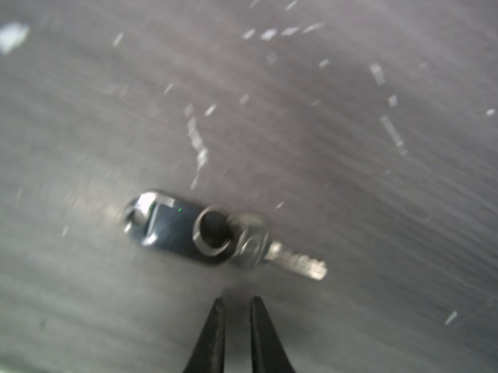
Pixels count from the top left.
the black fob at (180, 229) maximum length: 5 centimeters
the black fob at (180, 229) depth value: 9 centimeters
